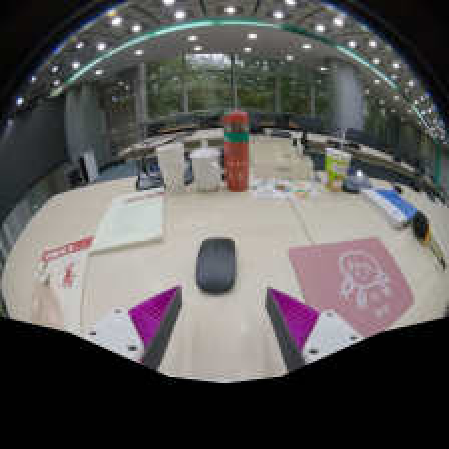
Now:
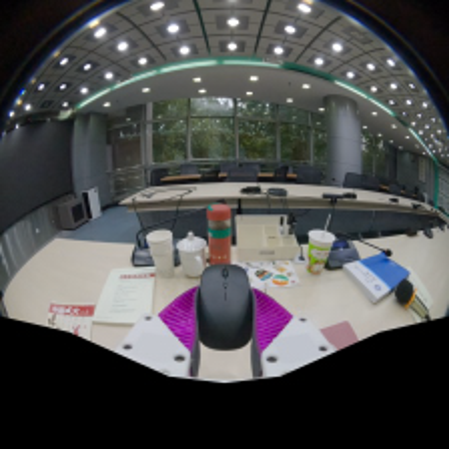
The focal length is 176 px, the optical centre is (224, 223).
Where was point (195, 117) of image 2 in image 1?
[191, 73]
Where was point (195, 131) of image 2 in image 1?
[191, 87]
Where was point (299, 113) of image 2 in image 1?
[299, 70]
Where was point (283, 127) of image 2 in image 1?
[282, 83]
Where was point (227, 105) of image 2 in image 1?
[223, 63]
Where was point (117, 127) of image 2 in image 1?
[109, 91]
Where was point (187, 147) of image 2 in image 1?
[184, 100]
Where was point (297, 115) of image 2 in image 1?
[297, 72]
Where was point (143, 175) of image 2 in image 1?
[139, 132]
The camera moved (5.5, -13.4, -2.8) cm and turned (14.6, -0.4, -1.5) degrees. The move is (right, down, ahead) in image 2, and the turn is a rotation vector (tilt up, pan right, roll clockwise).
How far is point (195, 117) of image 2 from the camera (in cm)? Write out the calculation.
In image 1: (191, 73)
Lens distortion: too large to triangulate
Depth by eye ≈ 452.2 cm
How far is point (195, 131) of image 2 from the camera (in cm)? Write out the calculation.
In image 1: (191, 87)
Lens distortion: too large to triangulate
Depth by eye ≈ 470.6 cm
